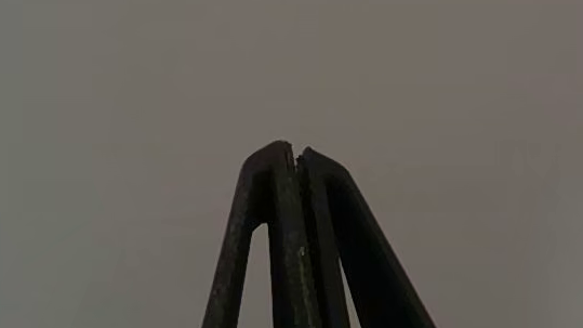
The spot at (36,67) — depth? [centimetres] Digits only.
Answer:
50.7
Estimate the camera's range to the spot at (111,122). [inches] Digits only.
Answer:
21.2
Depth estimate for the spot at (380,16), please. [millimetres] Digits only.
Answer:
491
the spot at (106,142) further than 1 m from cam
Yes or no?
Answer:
no
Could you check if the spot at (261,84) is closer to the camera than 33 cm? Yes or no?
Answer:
no
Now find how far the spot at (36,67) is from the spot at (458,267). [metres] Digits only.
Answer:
0.401
